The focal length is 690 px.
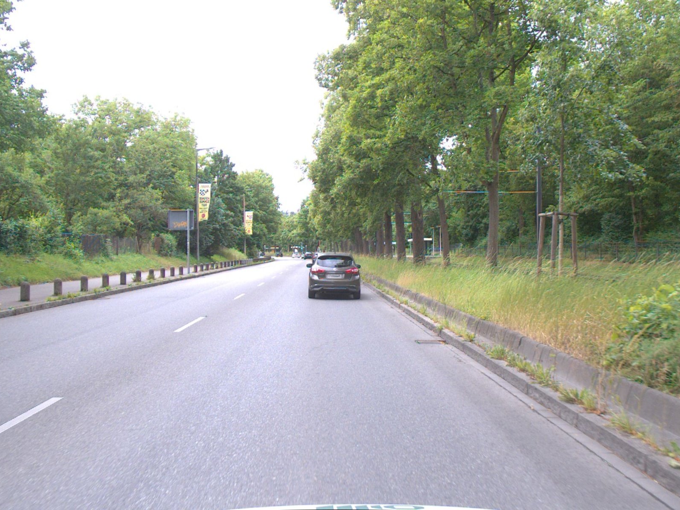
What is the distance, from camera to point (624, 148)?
48.6 feet

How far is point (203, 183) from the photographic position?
7203cm

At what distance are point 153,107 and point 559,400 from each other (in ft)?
227

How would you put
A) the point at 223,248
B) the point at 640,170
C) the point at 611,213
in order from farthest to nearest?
1. the point at 223,248
2. the point at 611,213
3. the point at 640,170

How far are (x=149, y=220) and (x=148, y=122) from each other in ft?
79.0

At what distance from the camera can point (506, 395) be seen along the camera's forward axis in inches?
297

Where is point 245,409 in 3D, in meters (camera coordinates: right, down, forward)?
(-0.92, 1.44, 6.69)

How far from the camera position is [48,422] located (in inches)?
237

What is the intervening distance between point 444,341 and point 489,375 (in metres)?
3.65

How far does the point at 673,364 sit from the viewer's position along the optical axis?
6.20 metres

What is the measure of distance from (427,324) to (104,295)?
13.9 meters

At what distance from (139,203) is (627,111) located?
44.3m

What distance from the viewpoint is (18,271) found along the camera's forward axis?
27.6 meters

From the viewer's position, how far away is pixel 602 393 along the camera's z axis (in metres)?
6.34

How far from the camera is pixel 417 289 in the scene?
68.9 ft

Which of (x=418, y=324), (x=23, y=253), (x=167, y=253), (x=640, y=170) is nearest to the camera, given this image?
(x=418, y=324)

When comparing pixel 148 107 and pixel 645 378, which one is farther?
pixel 148 107

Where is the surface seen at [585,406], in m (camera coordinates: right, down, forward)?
(2.28, 1.34, 6.42)

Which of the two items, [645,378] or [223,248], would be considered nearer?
[645,378]

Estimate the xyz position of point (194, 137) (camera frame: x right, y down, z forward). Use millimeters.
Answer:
(-15271, -11788, 71851)

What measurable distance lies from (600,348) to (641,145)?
8.42 meters

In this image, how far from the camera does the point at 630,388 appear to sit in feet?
20.7

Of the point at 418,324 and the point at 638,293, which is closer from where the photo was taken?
the point at 638,293
